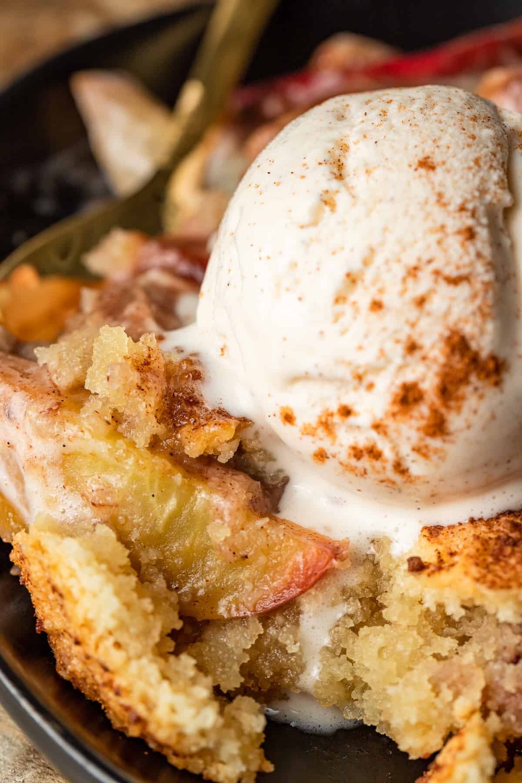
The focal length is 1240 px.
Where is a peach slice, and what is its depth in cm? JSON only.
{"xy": [199, 529], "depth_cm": 19.4}
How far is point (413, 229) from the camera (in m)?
0.188
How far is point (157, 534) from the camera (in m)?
0.193
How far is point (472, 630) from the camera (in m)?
0.189
